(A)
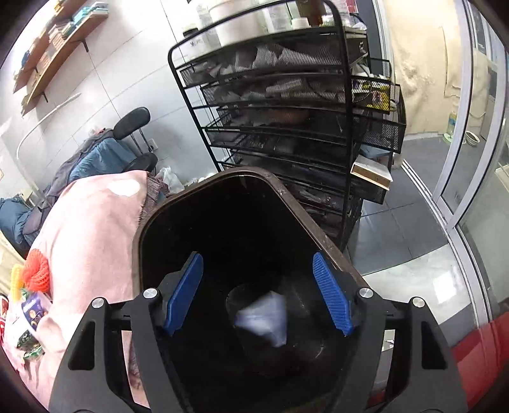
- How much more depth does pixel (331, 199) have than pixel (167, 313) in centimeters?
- 44 centimetres
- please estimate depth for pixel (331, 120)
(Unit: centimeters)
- 39 centimetres
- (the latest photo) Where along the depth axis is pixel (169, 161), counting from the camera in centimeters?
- 130 centimetres
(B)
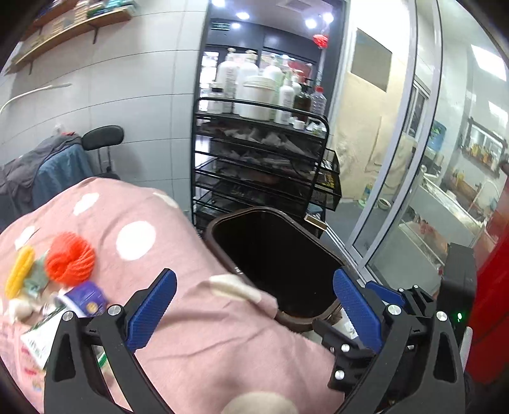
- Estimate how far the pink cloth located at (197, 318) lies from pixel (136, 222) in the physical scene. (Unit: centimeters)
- 19 centimetres
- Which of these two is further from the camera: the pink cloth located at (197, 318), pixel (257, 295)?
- pixel (257, 295)
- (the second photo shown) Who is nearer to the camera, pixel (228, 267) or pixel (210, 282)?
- pixel (210, 282)
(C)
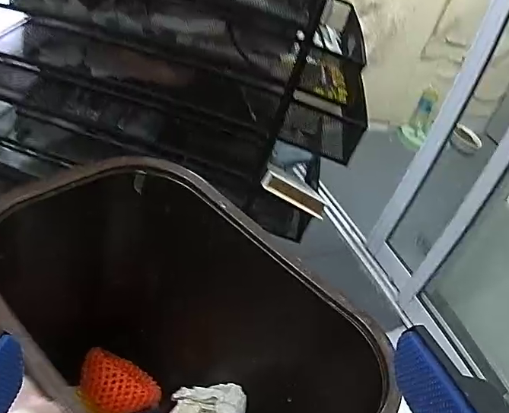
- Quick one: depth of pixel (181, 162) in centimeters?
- 63 centimetres
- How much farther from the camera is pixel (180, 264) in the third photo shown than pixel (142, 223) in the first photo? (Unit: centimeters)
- 19 centimetres
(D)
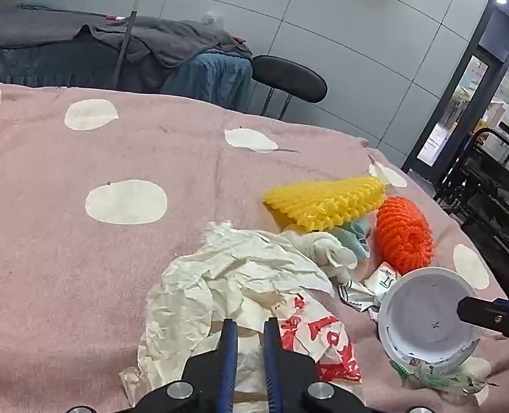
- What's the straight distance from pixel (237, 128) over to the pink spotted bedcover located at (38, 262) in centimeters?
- 30 centimetres
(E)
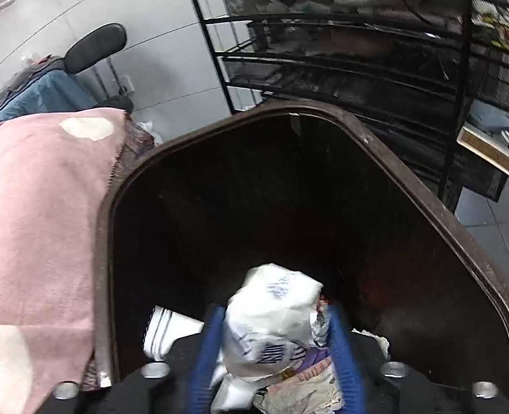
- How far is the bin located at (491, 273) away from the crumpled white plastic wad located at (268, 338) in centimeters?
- 11 centimetres
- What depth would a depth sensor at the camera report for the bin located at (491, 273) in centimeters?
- 12 centimetres
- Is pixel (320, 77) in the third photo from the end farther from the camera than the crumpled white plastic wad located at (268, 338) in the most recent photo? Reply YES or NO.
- YES
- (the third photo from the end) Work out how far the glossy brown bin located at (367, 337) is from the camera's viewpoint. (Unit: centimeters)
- 33 centimetres
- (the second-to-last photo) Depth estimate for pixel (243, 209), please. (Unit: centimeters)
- 28 centimetres
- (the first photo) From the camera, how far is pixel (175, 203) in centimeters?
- 27 centimetres
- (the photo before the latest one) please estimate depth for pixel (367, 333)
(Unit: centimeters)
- 24 centimetres
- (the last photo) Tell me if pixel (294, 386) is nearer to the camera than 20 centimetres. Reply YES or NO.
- YES
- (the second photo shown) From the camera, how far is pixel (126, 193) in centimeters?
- 34 centimetres
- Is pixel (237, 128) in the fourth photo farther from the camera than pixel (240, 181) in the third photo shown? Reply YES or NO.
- NO
